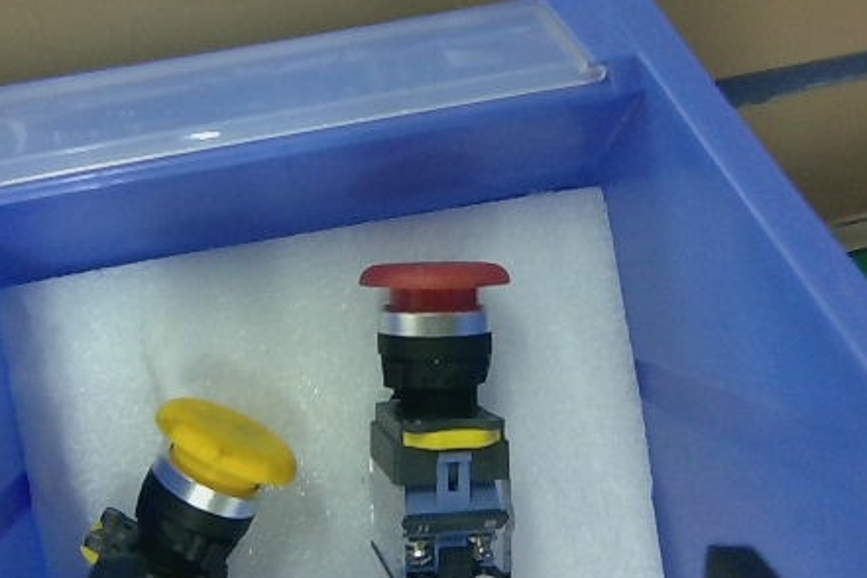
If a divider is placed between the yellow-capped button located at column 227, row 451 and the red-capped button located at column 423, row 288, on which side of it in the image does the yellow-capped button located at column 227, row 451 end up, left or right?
left
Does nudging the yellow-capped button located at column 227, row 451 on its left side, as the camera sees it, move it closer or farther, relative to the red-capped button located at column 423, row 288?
closer
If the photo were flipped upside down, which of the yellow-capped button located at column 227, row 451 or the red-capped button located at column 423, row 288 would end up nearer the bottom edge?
the red-capped button
